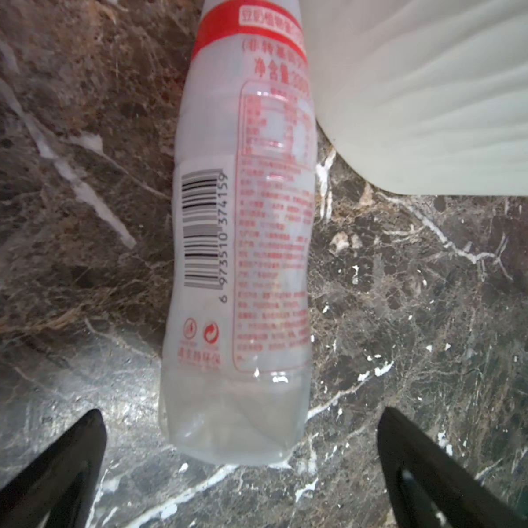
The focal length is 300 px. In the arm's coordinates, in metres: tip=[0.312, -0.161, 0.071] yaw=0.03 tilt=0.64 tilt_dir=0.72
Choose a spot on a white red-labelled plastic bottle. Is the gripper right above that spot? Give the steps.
White red-labelled plastic bottle: pixel (237, 347)
Going straight down, the gripper lands at: (240, 423)
Error right in the image ≈ -0.001 m
Error up in the image ≈ 0.024 m
Image right, in the arm's axes = (cos(yaw), sin(yaw)) = (cos(0.03), sin(0.03)) = (1.000, 0.030)
Image up, in the arm's axes = (-sin(yaw), cos(yaw)) = (-0.030, 1.000)
Move = error right × image right + error up × image up = -0.001 × (1.000, 0.030) + 0.024 × (-0.030, 1.000) = (-0.002, 0.024) m
Target = tip + move = (0.312, -0.161) + (-0.002, 0.024) = (0.310, -0.137) m
Distance to move = √((-0.002)² + 0.024²) = 0.024 m
Lined up (within 0.02 m)? 0.024 ≥ 0.02, so no
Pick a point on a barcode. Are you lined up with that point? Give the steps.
Barcode: pixel (199, 182)
Going straight down, the gripper lands at: (240, 423)
Error right in the image ≈ -0.008 m
Error up in the image ≈ 0.073 m
Image right, in the arm's axes = (cos(yaw), sin(yaw)) = (cos(0.03), sin(0.03)) = (1.000, 0.030)
Image up, in the arm's axes = (-sin(yaw), cos(yaw)) = (-0.030, 1.000)
Move = error right × image right + error up × image up = -0.008 × (1.000, 0.030) + 0.073 × (-0.030, 1.000) = (-0.010, 0.073) m
Target = tip + move = (0.312, -0.161) + (-0.010, 0.073) = (0.302, -0.088) m
Distance to move = √((-0.010)² + 0.073²) = 0.074 m
Lined up (within 0.02 m)? 0.074 ≥ 0.02, so no
